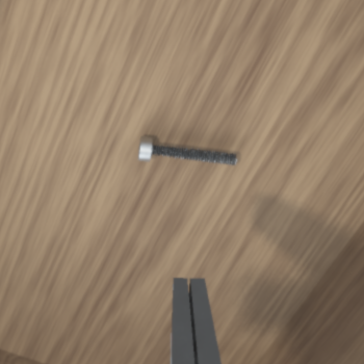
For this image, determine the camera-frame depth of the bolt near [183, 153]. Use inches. Close to 9.2in.
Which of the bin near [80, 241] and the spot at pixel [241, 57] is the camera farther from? I think the bin near [80, 241].
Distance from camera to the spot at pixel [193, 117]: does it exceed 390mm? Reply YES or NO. NO
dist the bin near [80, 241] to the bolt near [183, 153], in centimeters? Just about 7.4cm.
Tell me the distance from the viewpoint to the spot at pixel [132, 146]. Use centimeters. About 23.9cm from the camera.
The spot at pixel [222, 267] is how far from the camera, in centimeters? Roughly 27.1cm.
